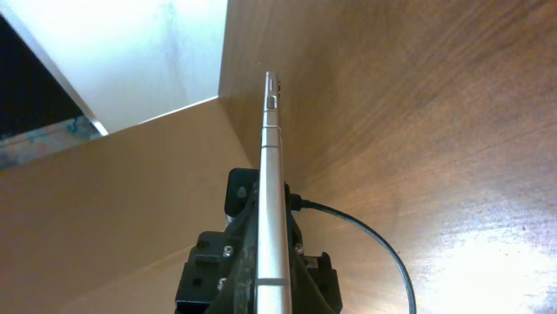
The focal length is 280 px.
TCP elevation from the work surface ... 22.4 cm
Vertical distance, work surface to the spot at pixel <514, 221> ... 0.0 cm
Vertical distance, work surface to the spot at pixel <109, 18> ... 23.9 cm
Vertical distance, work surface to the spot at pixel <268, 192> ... 21.9 cm
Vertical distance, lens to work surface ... 24.5 cm
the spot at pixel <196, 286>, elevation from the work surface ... 25.5 cm
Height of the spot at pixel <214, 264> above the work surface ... 24.0 cm
